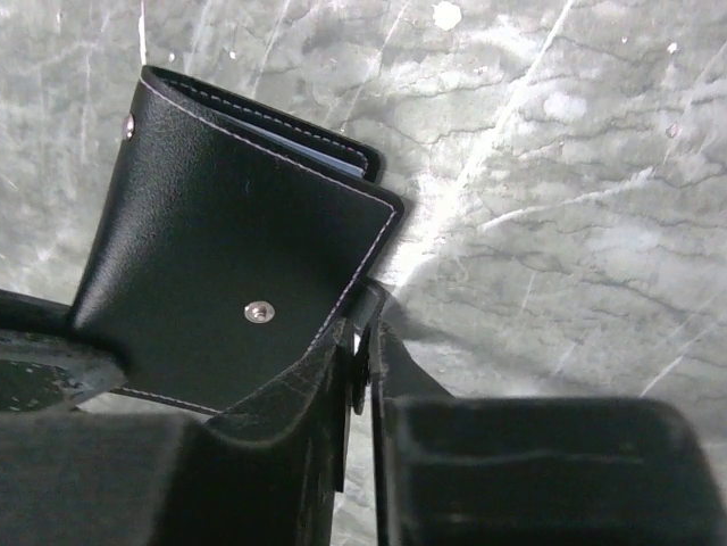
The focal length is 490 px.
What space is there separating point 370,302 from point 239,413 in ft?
0.278

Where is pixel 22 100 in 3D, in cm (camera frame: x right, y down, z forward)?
(-15.7, -7.9, 23.1)

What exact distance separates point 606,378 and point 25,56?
0.865 ft

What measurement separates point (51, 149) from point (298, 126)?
0.507ft

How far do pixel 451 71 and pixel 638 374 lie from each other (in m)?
0.099

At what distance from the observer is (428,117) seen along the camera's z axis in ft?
0.461

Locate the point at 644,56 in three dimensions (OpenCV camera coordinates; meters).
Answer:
(0.066, -0.050, 0.111)

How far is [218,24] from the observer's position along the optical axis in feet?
0.544

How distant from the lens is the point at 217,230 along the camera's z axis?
5.62 inches

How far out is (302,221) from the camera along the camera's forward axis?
143mm

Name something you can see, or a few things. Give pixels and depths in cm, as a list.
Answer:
- wallet (233, 250): 14.6 cm

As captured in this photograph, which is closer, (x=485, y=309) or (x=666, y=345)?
(x=666, y=345)

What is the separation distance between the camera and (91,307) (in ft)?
0.500

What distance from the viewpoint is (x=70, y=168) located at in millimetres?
228

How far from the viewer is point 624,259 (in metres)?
0.126

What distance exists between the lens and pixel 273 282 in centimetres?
15.3

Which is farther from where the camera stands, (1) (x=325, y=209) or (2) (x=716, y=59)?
(1) (x=325, y=209)

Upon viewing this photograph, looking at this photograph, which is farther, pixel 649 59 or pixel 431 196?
pixel 431 196
